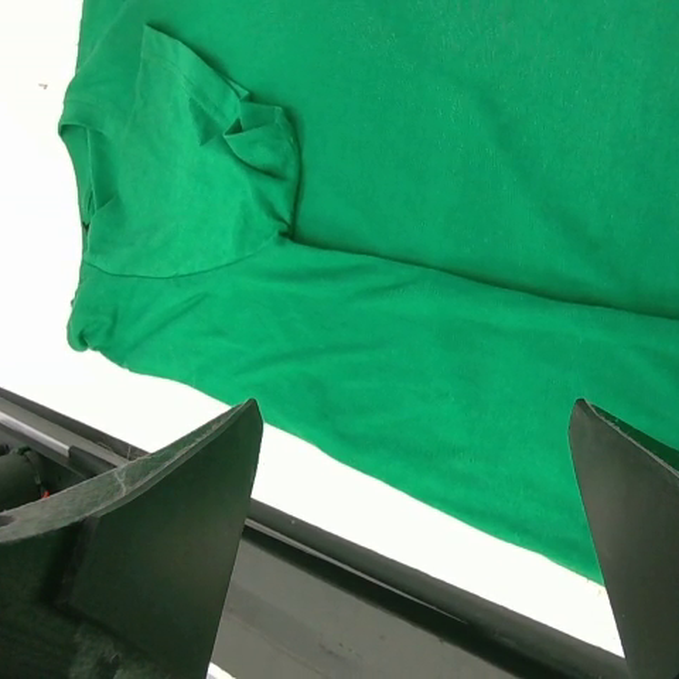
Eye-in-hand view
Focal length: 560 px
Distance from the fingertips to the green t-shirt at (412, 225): fifteen centimetres.
